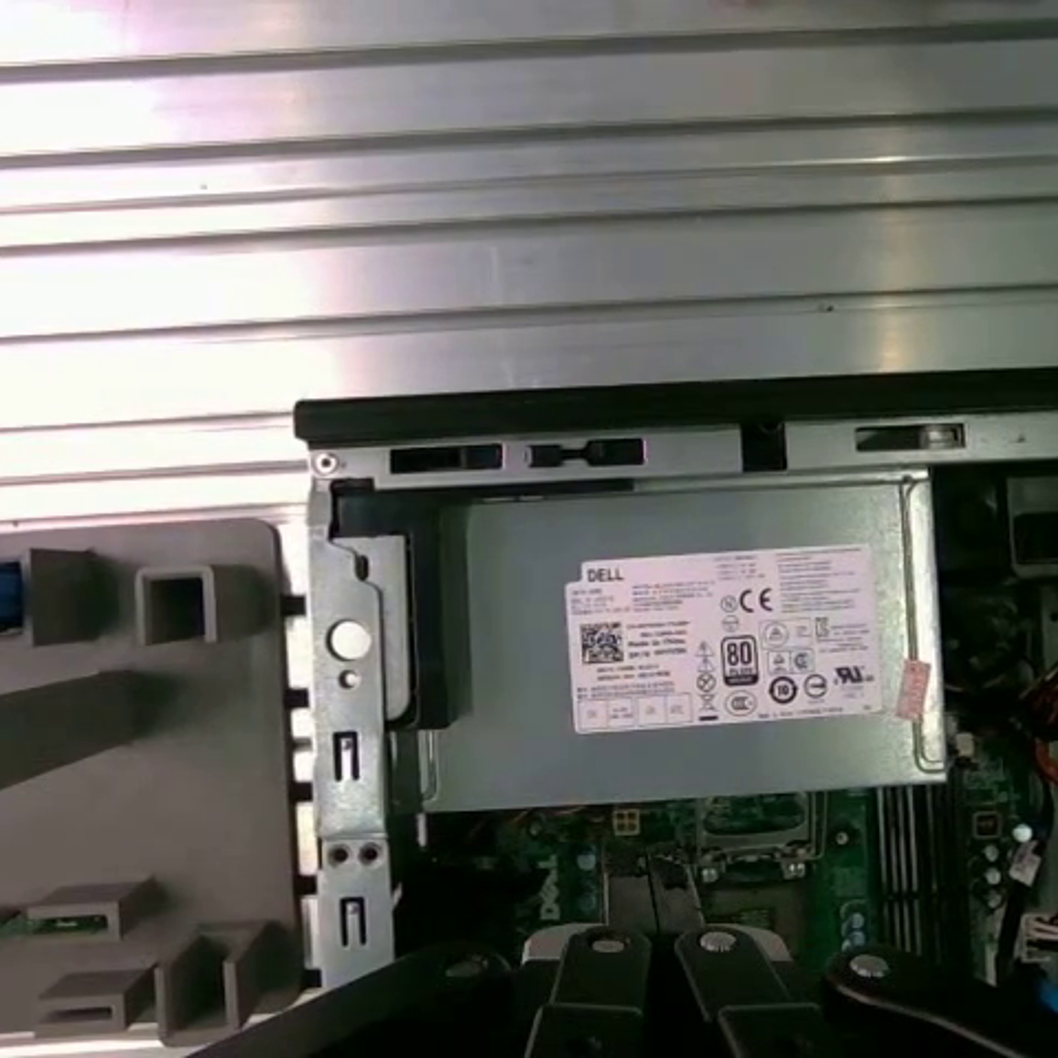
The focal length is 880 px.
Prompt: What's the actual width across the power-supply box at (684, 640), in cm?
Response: 7.6 centimeters

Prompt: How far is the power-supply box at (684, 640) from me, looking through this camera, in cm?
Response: 21.6 centimeters

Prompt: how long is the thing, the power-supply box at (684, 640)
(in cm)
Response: 11.7 centimeters

